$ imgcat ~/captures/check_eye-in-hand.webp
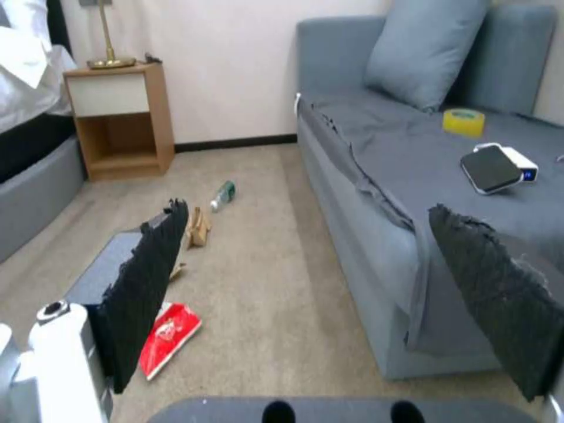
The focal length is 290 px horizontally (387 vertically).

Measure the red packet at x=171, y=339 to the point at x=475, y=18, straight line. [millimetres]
1303 millimetres
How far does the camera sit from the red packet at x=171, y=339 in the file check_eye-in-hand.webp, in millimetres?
731 millimetres
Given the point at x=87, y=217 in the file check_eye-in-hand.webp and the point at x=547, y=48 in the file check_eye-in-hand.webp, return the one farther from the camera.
The point at x=87, y=217 in the file check_eye-in-hand.webp
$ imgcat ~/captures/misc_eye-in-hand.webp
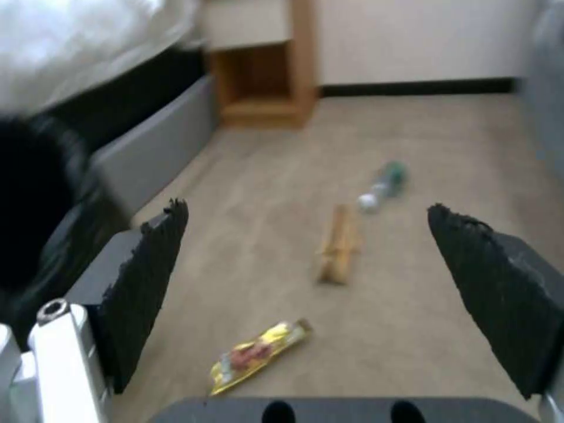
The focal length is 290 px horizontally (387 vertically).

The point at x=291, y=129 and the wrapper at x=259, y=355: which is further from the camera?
The point at x=291, y=129
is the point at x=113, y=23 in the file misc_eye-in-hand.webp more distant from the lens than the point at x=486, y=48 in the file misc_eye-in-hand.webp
Nope
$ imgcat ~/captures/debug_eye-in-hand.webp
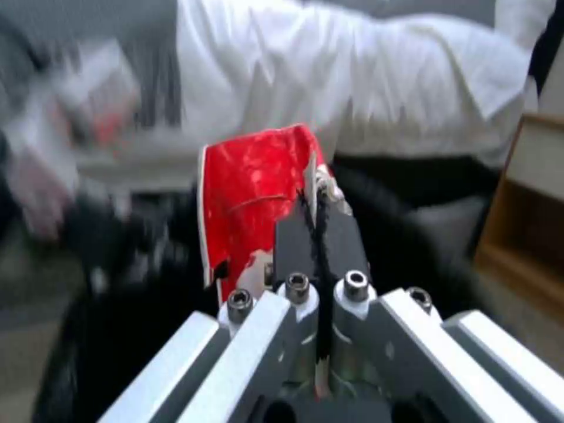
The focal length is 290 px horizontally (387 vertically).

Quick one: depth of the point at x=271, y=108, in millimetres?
545 millimetres
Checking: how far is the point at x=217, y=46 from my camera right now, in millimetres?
481 millimetres
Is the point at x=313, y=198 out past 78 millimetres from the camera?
Yep
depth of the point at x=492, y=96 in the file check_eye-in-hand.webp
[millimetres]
1090 millimetres
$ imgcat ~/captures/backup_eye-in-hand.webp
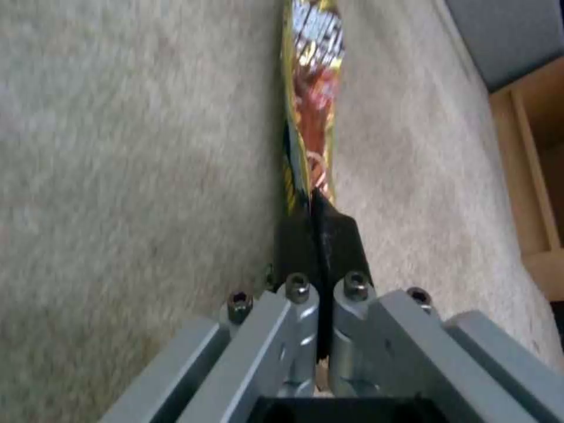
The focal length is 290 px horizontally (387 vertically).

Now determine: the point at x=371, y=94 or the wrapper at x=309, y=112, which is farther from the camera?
The point at x=371, y=94
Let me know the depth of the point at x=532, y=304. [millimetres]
605 millimetres
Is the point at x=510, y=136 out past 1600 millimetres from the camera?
Nope
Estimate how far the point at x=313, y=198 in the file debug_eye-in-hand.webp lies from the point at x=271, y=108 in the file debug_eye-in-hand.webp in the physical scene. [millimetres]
435 millimetres
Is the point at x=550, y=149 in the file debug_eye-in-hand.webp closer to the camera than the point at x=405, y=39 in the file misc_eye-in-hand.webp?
Yep
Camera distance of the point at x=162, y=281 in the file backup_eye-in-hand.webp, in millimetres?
120 millimetres
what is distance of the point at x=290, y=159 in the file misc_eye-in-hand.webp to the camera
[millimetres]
1065 millimetres
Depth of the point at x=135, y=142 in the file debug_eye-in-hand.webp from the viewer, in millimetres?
464 millimetres
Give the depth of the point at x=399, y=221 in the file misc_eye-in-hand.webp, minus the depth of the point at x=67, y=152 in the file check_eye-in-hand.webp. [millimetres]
-654 millimetres
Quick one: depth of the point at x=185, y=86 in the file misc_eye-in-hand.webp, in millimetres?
1176 millimetres
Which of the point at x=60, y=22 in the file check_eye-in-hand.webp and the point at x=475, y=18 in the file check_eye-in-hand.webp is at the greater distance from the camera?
The point at x=60, y=22 in the file check_eye-in-hand.webp
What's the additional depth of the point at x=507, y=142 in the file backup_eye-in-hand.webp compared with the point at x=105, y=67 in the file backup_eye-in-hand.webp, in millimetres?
652 millimetres
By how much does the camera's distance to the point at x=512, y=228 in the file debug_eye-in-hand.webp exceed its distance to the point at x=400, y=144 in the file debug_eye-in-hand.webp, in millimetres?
321 millimetres
